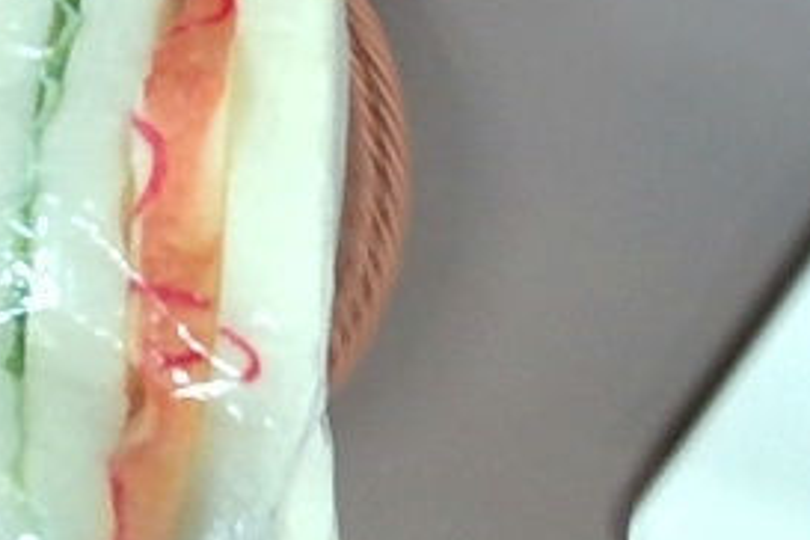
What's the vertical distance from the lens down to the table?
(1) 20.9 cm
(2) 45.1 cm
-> (2) 45.1 cm
